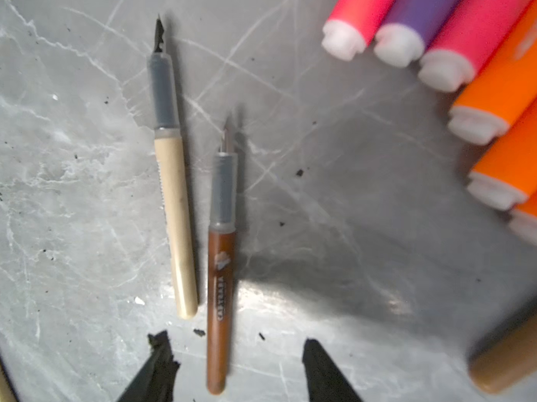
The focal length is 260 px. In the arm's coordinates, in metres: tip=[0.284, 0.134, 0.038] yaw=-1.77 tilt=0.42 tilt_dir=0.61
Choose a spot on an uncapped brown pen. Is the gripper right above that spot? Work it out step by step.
Uncapped brown pen: at (219, 269)
Going straight down, the gripper lands at: (252, 310)
Offset right in the image ~ -0.012 m
Offset up in the image ~ 0.022 m
Image right, in the arm's axes = (cos(yaw), sin(yaw)) = (cos(-1.77), sin(-1.77)) = (-0.198, -0.980)
Image up, in the arm's axes = (-sin(yaw), cos(yaw)) = (0.980, -0.198)
Move = offset right * image right + offset up * image up = -0.012 * (-0.198, -0.980) + 0.022 * (0.980, -0.198) = (0.024, 0.007) m
Target = tip + move = (0.284, 0.134) + (0.024, 0.007) = (0.308, 0.141) m
Distance to move = sqrt(0.024**2 + 0.007**2) = 0.025 m
Lined up (within 0.02 m)? 0.025 >= 0.02, so no
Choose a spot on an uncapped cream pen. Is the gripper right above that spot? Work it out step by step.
Uncapped cream pen: at (173, 222)
Going straight down, the gripper lands at: (252, 310)
Offset right in the image ~ -0.036 m
Offset up in the image ~ 0.040 m
Image right, in the arm's axes = (cos(yaw), sin(yaw)) = (cos(-1.77), sin(-1.77)) = (-0.198, -0.980)
Image up, in the arm's axes = (-sin(yaw), cos(yaw)) = (0.980, -0.198)
Move = offset right * image right + offset up * image up = -0.036 * (-0.198, -0.980) + 0.040 * (0.980, -0.198) = (0.046, 0.027) m
Target = tip + move = (0.284, 0.134) + (0.046, 0.027) = (0.330, 0.161) m
Distance to move = sqrt(0.046**2 + 0.027**2) = 0.053 m
Lined up (within 0.02 m)? 0.053 >= 0.02, so no
